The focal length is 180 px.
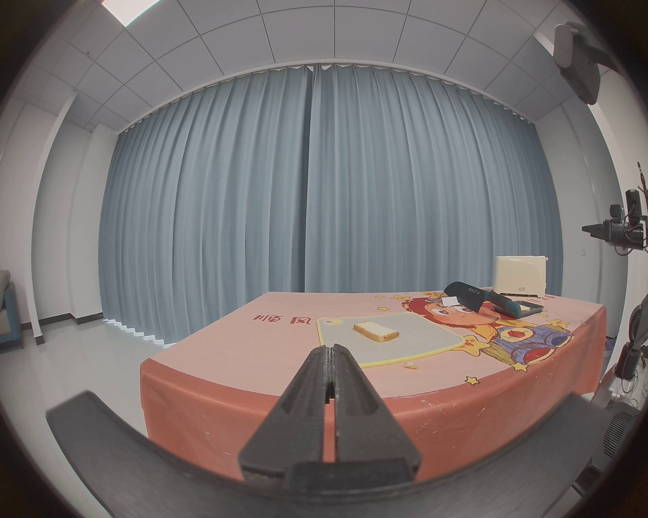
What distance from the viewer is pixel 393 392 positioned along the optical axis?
162 millimetres

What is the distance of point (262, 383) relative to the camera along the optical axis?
0.18 m

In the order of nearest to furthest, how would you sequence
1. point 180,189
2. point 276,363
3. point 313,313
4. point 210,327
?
point 276,363
point 210,327
point 313,313
point 180,189

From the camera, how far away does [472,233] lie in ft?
3.88

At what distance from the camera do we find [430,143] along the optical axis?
118.1cm

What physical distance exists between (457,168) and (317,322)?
1.68m

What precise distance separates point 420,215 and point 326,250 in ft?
2.46

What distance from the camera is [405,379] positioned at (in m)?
0.18

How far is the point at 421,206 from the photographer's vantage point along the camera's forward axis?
1.19 metres

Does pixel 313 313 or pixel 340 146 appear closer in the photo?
pixel 313 313

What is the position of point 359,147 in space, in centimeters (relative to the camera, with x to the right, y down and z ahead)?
(27.4, -85.8, 120.2)

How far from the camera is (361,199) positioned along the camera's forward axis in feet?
3.96

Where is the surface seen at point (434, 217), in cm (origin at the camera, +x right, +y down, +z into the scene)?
(84.4, -31.7, 118.9)

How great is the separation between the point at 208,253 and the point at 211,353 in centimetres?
130.5

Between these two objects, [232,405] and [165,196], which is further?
[165,196]

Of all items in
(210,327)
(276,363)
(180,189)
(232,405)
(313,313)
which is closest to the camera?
(232,405)

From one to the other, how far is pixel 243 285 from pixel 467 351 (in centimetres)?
133.2

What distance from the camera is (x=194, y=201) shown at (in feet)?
4.14

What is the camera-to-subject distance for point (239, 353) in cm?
24.4

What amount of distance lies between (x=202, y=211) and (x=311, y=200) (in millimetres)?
925

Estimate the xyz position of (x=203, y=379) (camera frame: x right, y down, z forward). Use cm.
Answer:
(-15.3, 15.4, 16.8)

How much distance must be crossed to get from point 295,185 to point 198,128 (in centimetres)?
130.2

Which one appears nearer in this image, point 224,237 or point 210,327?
point 210,327
